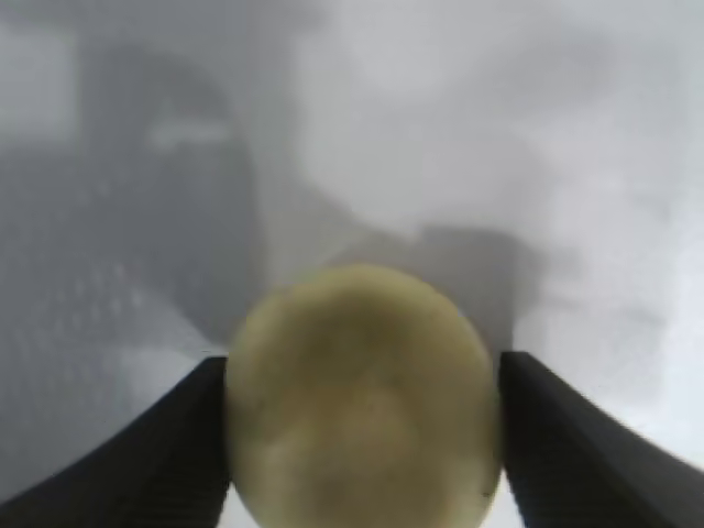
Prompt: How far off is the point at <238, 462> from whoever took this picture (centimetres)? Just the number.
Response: 10.9

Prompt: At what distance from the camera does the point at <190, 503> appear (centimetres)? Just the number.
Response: 9.3

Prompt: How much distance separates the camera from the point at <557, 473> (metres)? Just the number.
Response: 0.090

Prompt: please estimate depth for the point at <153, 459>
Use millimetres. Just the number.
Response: 80

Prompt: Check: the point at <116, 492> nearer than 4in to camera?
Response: Yep.

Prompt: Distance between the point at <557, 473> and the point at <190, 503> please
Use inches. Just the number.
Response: 2.3

